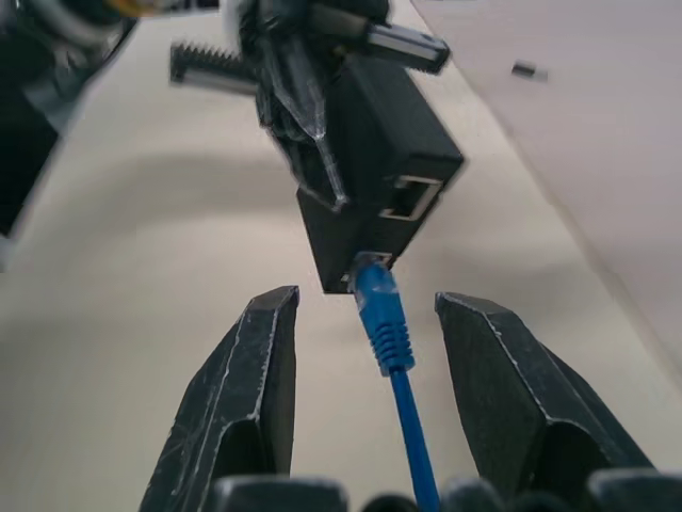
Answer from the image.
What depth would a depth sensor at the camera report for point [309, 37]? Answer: 0.133 meters.
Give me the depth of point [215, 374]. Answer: 0.066 meters.
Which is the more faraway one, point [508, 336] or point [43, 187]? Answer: Point [43, 187].
